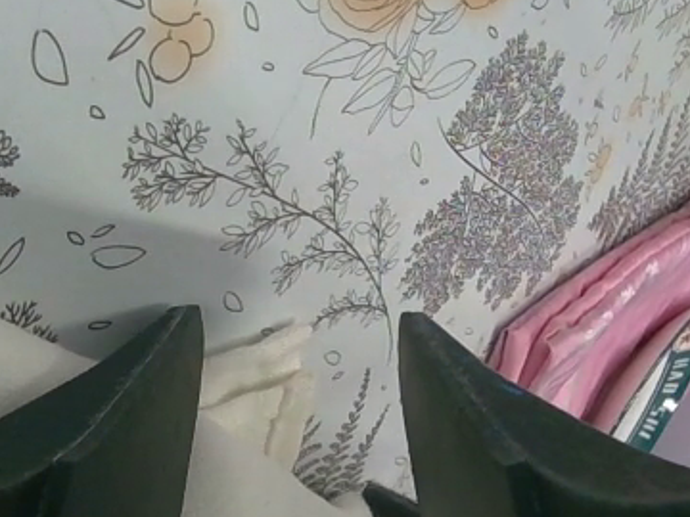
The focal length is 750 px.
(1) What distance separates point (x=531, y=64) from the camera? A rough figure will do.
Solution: 22 cm
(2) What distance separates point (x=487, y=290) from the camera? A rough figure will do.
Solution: 27 cm
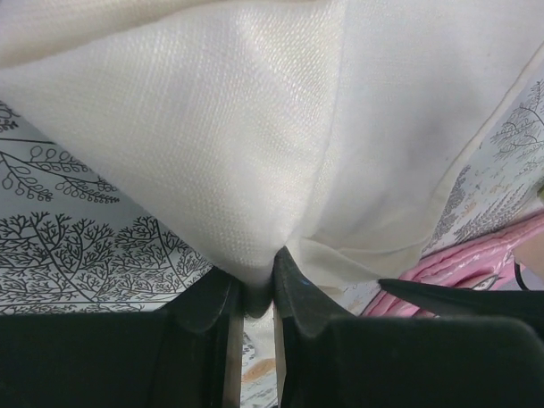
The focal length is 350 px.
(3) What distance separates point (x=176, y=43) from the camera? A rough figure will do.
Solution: 8 cm
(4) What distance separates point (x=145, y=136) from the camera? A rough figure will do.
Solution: 9 cm
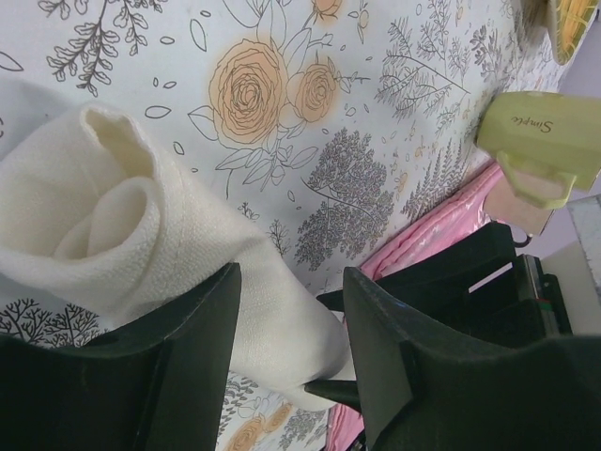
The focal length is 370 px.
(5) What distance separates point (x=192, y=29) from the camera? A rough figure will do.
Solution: 11 cm
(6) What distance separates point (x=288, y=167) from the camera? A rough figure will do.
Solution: 18 cm
